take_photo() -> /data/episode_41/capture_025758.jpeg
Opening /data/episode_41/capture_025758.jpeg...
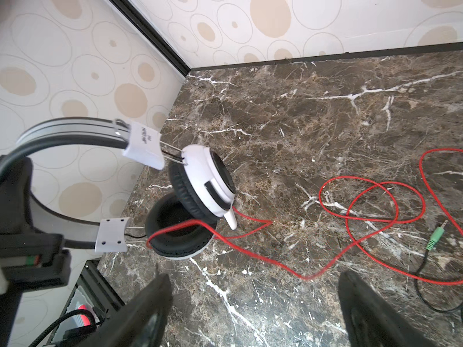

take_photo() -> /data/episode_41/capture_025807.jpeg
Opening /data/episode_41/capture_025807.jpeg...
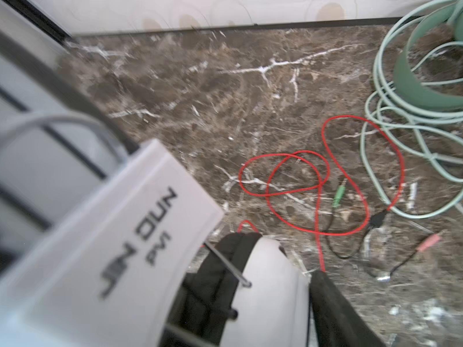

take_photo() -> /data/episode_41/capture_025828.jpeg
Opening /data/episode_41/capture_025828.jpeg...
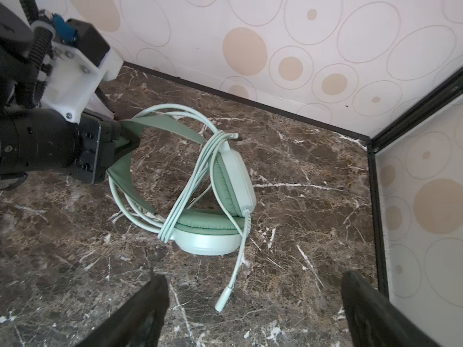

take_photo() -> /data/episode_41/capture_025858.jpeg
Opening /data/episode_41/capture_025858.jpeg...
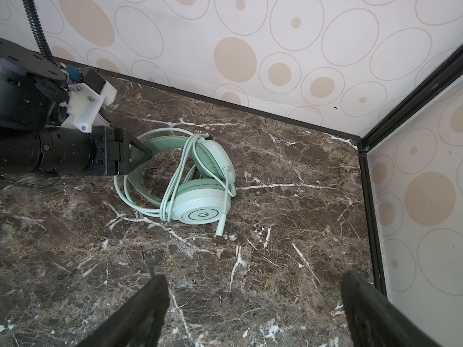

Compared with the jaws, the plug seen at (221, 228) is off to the left.
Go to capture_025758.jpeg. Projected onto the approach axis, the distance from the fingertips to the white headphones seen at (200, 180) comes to 13.3 cm.
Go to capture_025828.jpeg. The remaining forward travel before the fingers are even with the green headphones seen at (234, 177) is 15.4 cm.
